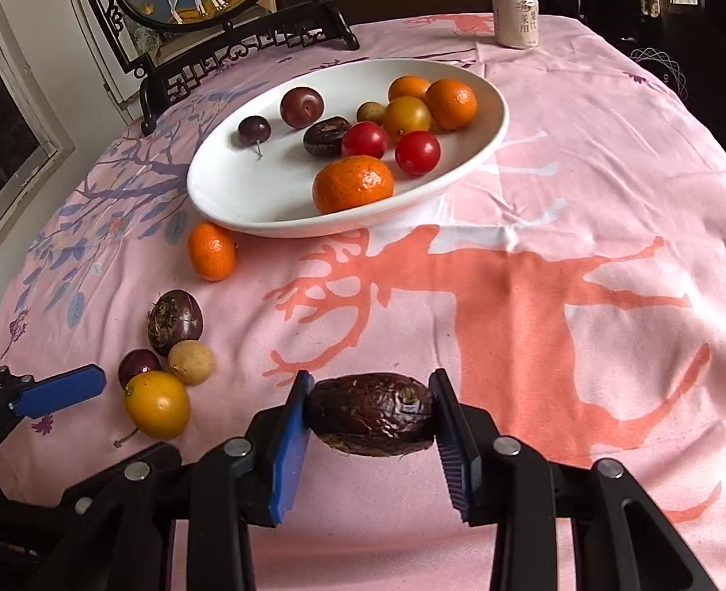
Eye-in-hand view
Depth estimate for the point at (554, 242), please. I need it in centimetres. Around 17.8 cm.
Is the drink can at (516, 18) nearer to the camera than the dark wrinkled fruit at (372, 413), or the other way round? I'd say the dark wrinkled fruit.
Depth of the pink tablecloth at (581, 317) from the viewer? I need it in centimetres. I'd say 14.6 cm.
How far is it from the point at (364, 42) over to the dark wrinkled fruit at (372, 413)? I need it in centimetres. ~58.9 cm
